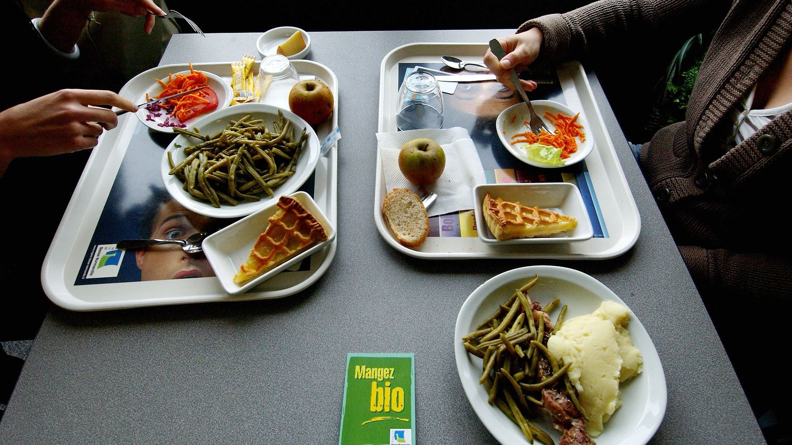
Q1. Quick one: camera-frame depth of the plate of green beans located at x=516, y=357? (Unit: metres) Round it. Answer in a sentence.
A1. The plate of green beans located at x=516, y=357 lies at roughly 0.48 m from the camera.

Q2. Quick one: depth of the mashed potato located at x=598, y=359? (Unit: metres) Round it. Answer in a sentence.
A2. The mashed potato located at x=598, y=359 lies at roughly 0.46 m from the camera.

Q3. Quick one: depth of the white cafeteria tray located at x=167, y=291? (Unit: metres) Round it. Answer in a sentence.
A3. The white cafeteria tray located at x=167, y=291 lies at roughly 0.56 m from the camera.

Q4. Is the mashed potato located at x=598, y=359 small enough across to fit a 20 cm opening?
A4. Yes

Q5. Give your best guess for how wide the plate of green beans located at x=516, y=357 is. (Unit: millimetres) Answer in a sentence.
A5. From the image, the width of the plate of green beans located at x=516, y=357 is estimated at 189 mm.

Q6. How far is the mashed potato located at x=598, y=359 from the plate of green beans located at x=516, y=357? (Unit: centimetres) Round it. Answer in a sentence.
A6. The actual distance between the mashed potato located at x=598, y=359 and the plate of green beans located at x=516, y=357 is close to 8 cm.

